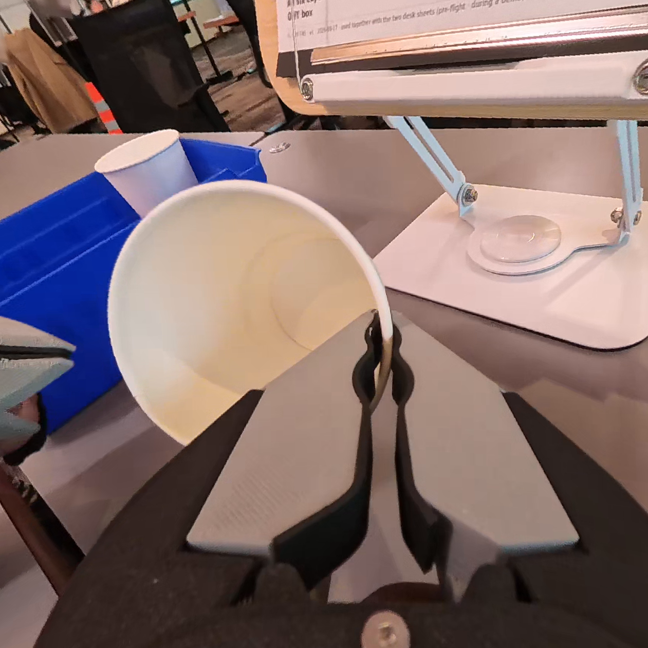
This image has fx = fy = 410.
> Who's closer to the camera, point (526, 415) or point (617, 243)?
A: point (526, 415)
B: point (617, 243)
A: point (526, 415)
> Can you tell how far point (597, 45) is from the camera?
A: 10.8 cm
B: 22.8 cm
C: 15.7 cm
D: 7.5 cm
C: 15.7 cm
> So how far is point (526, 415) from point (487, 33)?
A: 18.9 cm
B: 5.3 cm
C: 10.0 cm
A: 18.9 cm
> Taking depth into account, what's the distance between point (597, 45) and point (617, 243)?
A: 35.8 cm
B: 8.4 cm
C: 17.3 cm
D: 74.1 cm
C: 17.3 cm
